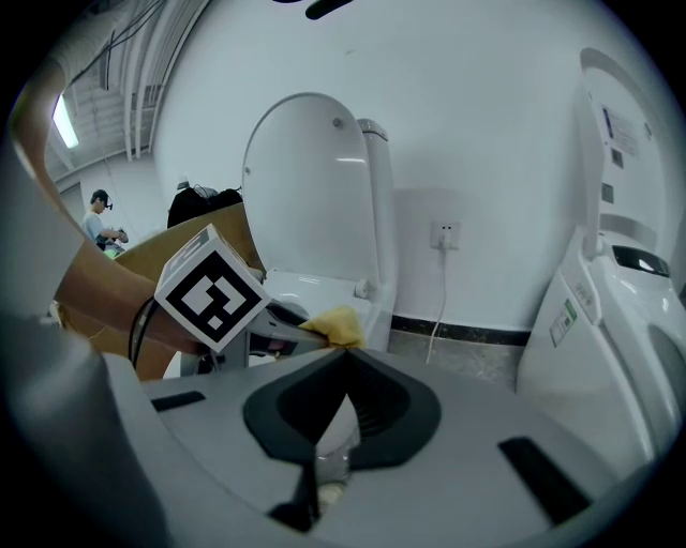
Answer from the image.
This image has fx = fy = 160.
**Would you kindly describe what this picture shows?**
A wide-angle camera on a gripper looks out at a room with white toilet fixtures, a cube bearing a black-and-white marker, and a person in a cap in the background.

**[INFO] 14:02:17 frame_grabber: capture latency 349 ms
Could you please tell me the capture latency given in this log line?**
349 ms

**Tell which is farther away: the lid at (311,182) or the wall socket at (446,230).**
the wall socket

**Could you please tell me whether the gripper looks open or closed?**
It appears closed.

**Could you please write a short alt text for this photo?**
A fisheye view over a gripper shows white toilets with raised lids against a plain wall.

